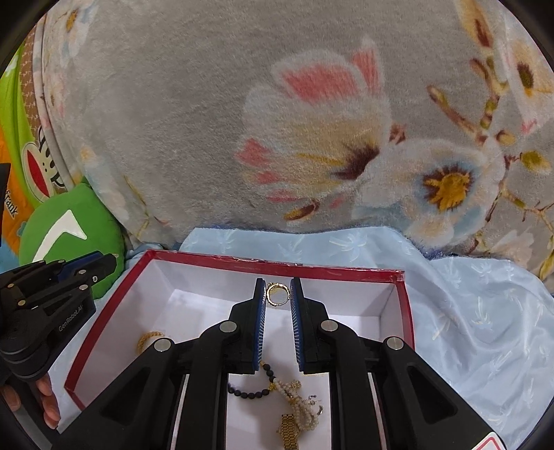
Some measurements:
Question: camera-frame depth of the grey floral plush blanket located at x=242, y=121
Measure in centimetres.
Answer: Approximately 20.7 centimetres.

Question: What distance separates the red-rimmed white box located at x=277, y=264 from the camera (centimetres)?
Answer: Approximately 22.0 centimetres.

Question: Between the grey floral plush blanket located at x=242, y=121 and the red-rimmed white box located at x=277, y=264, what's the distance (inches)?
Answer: Approximately 6.2 inches.

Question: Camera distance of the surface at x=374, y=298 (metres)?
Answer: Approximately 0.211 metres.

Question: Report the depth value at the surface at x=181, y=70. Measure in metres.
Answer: Approximately 0.167 metres.

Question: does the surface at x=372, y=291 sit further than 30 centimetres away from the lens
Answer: No.

